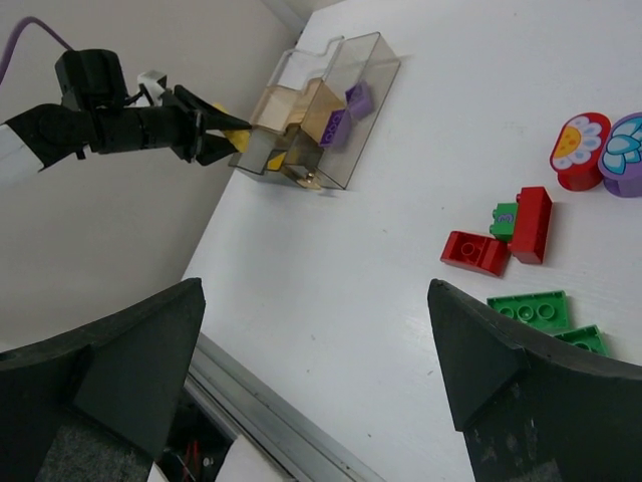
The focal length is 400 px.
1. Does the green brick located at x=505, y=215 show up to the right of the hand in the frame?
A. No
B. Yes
B. Yes
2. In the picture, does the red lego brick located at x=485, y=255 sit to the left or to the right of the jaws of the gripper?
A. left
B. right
B. right
